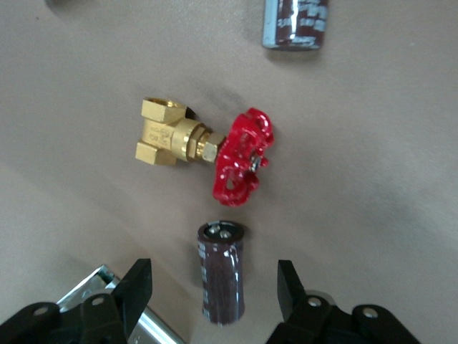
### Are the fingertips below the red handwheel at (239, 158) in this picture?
yes

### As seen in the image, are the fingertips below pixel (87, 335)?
no

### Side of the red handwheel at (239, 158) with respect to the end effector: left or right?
right

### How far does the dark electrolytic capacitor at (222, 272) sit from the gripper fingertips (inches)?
0.3 inches

